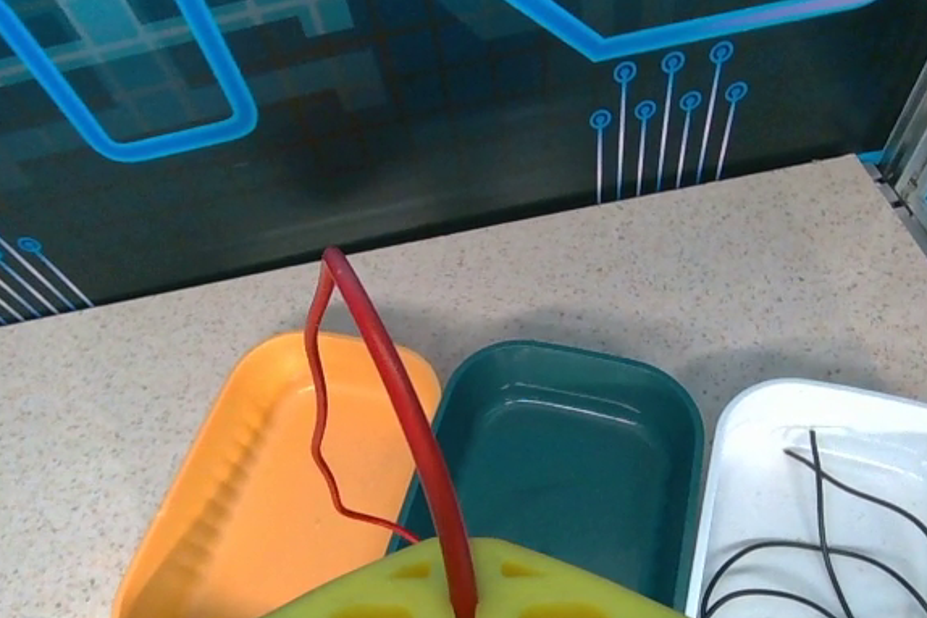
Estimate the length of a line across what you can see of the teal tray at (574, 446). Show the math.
True size ≈ 16.6 cm
Edge pixels: (440, 406), (698, 500)
Size in pixels = √((698 - 440)² + (500 - 406)²) = 275 px
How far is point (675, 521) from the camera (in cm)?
37.7
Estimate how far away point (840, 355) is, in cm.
45.9
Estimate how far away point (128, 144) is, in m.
0.478
